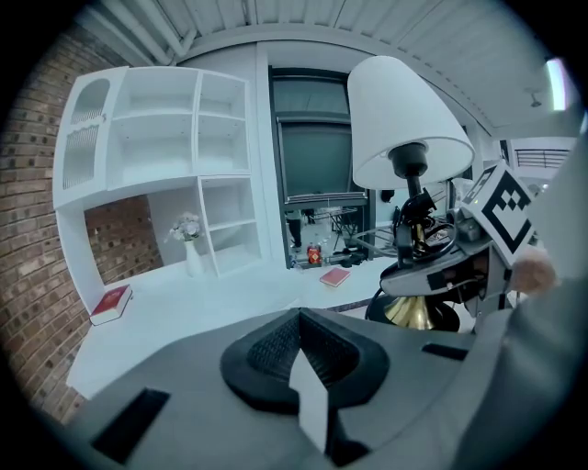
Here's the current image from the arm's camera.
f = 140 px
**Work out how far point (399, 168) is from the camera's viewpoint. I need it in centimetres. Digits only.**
13.4

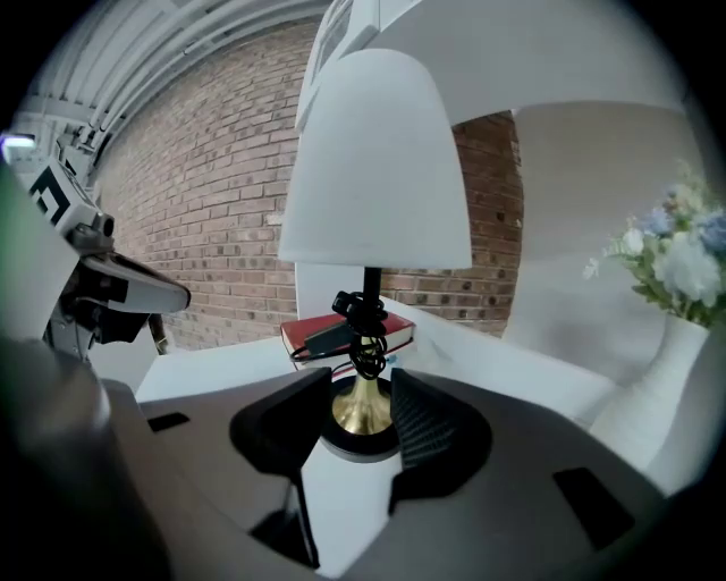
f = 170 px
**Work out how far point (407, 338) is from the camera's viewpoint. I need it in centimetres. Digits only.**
39.7

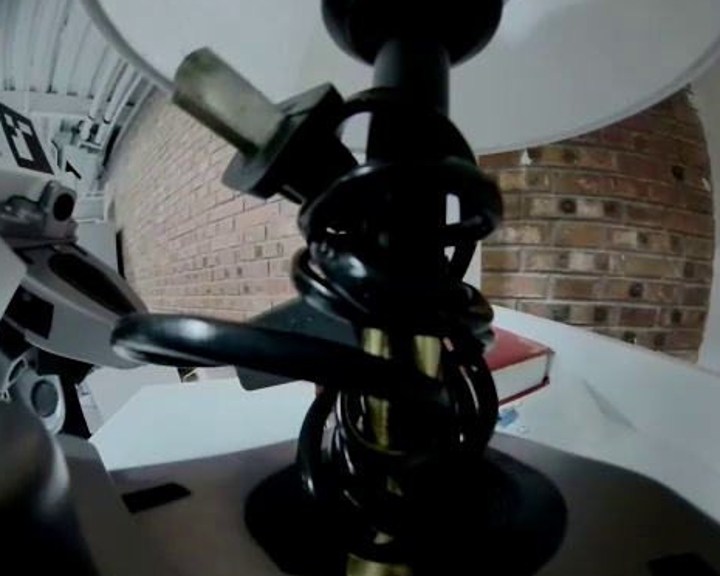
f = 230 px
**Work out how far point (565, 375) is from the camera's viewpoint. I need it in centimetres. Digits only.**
19.0

